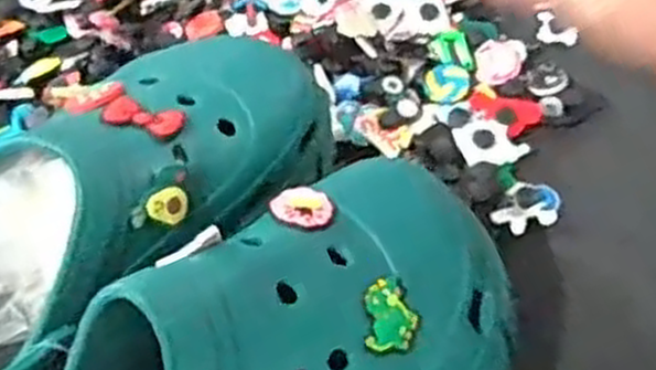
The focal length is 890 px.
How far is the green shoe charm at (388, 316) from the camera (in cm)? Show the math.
Edges: (389, 277), (389, 355)
Actual size ≈ 2.9 cm
Size in the image = 355 − 277 = 78 px
Distance from the camera = focal length × actual size ÷ size in the image = 890 × 2.9 ÷ 78 = 33.1 cm
